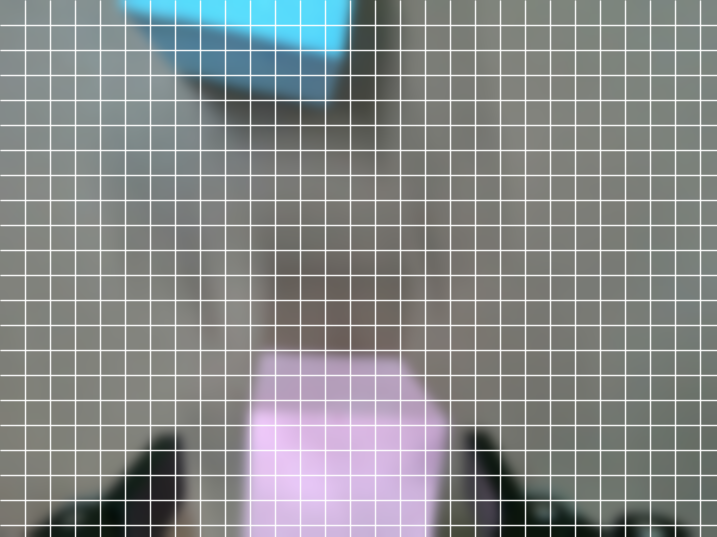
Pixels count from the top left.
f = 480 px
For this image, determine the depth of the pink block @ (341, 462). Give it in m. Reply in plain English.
Approximately 0.140m.

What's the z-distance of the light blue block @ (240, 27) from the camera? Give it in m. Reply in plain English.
Maybe 0.126m.

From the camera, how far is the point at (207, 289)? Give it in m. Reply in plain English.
Roughly 0.192m.

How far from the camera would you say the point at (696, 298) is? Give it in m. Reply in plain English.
Maybe 0.222m.

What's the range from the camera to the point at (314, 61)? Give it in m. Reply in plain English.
That's 0.138m.

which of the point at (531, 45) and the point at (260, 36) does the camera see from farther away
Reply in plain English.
I think the point at (531, 45).

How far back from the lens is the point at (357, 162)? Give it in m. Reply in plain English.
0.193m from the camera.

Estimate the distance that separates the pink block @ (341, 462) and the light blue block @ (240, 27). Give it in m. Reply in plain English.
I'd say 0.126m.

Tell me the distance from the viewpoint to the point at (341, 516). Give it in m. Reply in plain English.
I'd say 0.143m.

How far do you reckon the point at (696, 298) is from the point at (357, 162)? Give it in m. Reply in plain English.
Roughly 0.171m in a straight line.

